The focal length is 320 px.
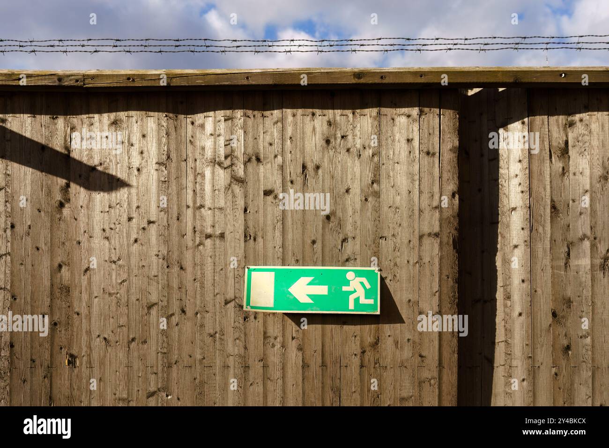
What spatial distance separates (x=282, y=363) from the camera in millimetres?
2979

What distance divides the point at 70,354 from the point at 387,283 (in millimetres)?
3042

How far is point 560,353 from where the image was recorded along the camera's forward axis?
2.98 m

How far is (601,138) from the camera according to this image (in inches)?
117

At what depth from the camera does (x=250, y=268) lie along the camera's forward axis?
2.96 metres

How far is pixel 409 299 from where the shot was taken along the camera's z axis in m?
2.94

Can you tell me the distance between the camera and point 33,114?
120 inches

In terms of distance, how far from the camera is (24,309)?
9.86 feet

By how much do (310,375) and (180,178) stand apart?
7.24 feet

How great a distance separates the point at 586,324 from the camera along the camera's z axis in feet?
9.71

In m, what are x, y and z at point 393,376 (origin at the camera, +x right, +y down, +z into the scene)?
(0.82, 1.40, 2.94)

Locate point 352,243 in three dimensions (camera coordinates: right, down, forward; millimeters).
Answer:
(438, 183, 2945)

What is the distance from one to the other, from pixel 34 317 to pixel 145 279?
111 cm

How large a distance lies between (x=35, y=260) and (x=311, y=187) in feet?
8.84

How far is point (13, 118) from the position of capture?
3035mm

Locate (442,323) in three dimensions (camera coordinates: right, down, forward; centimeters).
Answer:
(126, 90, 291)

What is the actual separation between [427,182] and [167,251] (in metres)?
2.50
